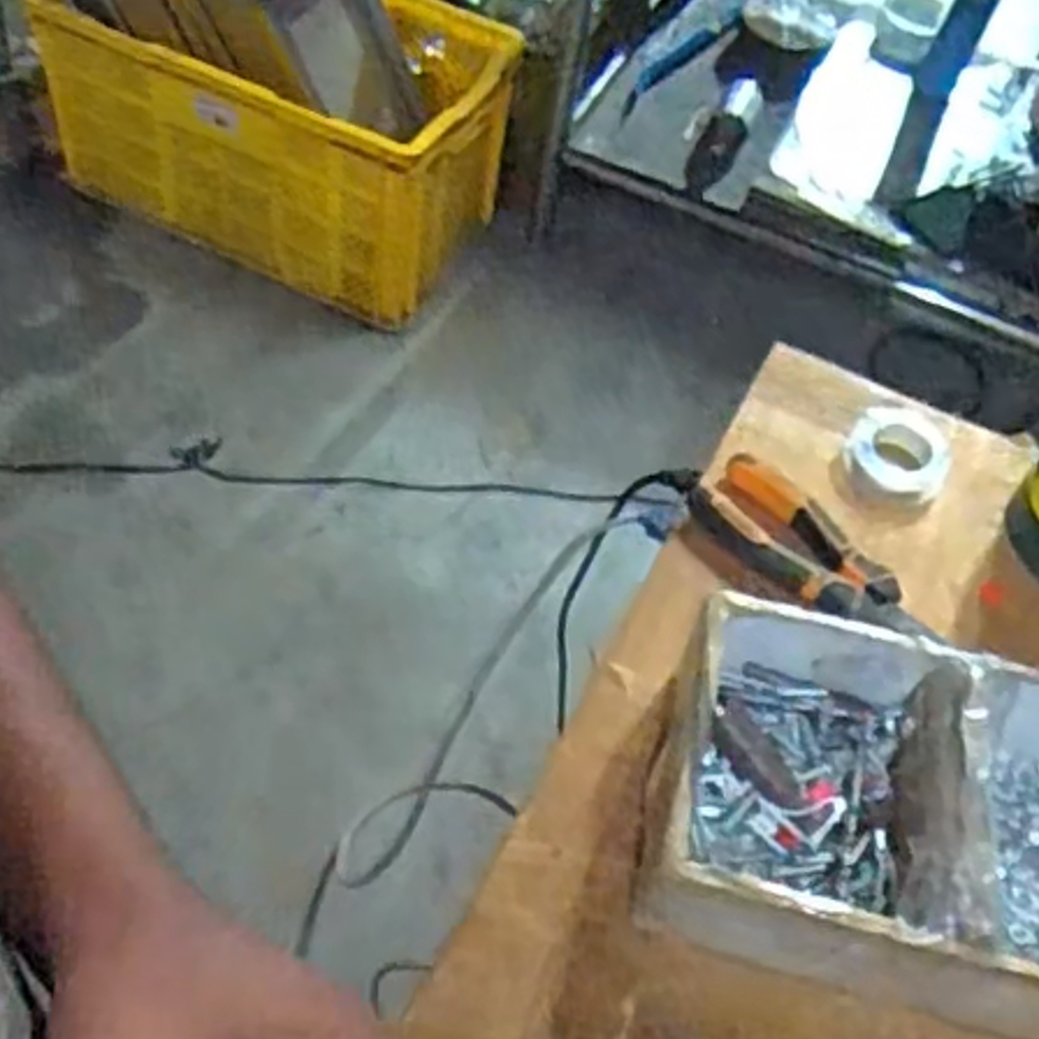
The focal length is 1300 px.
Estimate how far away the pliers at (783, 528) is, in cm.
73.9
